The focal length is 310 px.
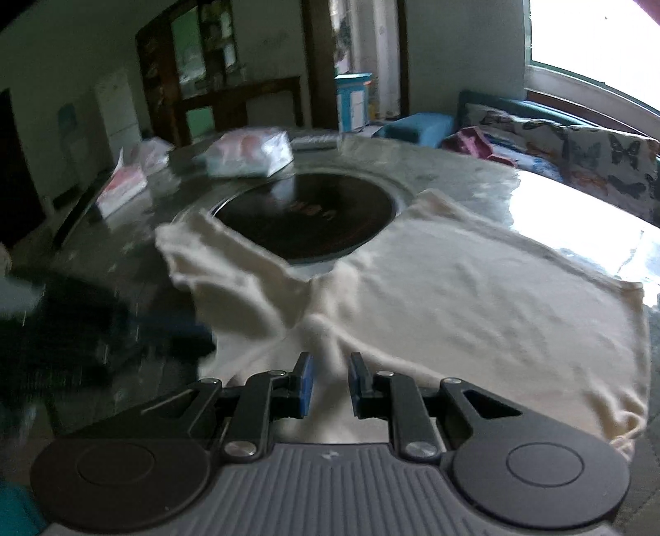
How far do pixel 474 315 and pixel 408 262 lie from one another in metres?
0.079

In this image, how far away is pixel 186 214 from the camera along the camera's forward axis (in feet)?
1.282

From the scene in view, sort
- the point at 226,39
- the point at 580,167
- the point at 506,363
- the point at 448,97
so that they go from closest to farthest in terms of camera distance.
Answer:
1. the point at 506,363
2. the point at 580,167
3. the point at 448,97
4. the point at 226,39

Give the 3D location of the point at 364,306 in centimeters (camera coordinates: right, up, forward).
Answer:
(2.4, -1.4, 22.5)

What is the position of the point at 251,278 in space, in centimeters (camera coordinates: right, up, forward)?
(-6.8, 0.8, 25.2)

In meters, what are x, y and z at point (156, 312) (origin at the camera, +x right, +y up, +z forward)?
(-0.158, -0.023, 0.243)

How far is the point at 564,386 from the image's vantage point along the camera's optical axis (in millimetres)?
153

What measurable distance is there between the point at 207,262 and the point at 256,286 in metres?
0.066

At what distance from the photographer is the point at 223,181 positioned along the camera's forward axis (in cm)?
47.3

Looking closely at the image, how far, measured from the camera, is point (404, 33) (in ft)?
4.654

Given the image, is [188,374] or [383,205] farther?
[383,205]

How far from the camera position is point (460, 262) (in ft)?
0.849

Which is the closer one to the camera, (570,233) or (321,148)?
(570,233)

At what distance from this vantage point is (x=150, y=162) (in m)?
0.545

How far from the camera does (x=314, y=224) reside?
343 mm

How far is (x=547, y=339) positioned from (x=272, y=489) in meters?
0.221

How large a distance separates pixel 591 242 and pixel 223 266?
0.431 m

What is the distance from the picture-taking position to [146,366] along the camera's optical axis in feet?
0.646

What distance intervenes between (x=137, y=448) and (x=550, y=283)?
1.007ft

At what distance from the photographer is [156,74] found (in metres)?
2.634

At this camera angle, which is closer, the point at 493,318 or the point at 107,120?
the point at 493,318

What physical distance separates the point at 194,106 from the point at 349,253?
249.8 centimetres

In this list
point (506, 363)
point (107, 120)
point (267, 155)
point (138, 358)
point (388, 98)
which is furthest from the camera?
point (388, 98)
